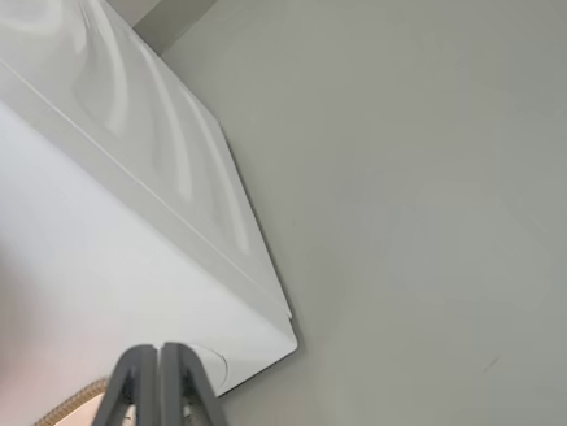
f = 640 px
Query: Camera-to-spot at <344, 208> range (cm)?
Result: 68.9
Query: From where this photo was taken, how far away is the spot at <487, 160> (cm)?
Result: 62.1
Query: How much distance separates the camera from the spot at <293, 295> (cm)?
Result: 65.9
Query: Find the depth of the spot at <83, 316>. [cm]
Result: 50.5
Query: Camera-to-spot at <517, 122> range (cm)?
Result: 62.6
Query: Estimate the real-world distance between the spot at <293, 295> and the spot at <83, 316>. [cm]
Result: 23.1
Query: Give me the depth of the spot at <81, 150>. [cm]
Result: 44.0
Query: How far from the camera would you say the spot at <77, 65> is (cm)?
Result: 53.8
